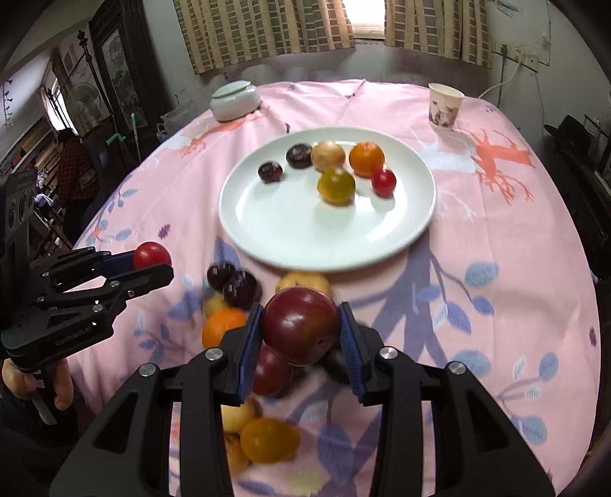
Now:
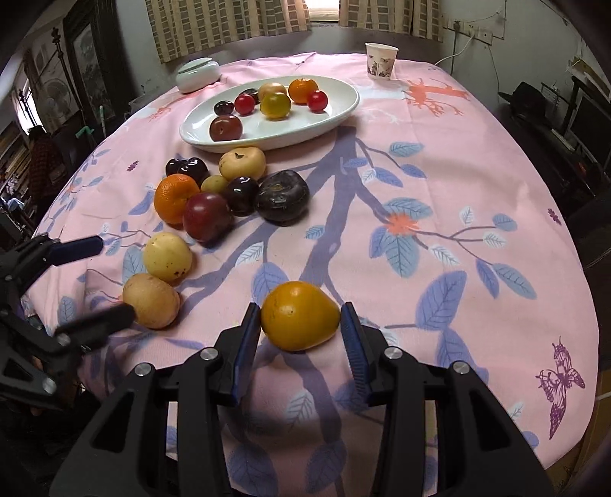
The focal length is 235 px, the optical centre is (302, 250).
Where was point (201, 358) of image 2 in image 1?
on the gripper
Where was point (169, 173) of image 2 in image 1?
[212, 283]
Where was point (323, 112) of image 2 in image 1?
[390, 196]
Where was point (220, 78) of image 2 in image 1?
[260, 106]
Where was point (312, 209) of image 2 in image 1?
hidden
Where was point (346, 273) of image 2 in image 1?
hidden
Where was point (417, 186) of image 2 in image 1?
[483, 329]
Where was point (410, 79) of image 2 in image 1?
[473, 131]
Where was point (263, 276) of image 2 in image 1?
[327, 436]
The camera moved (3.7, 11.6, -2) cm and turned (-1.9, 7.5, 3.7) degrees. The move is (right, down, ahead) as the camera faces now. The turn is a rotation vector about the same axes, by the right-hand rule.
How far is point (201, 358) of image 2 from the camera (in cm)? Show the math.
Same point in image 1: it moves with the camera, so can't triangulate
Depth by eye ≈ 7.3 cm
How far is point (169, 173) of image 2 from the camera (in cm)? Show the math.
Same point in image 1: (212, 283)
Lens distortion: too large to triangulate
Depth by eye ≈ 22.1 cm
